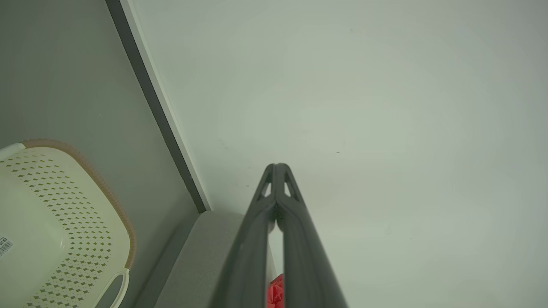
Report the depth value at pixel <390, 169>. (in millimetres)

Around 699mm.

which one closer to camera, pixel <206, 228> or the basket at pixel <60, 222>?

Should be the basket at pixel <60, 222>.

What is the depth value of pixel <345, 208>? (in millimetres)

I'd say 802mm.

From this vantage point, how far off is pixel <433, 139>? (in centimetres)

Maybe 63.2cm.

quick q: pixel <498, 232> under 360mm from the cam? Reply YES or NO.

NO

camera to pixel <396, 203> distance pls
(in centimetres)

Its depth is about 74.2cm.

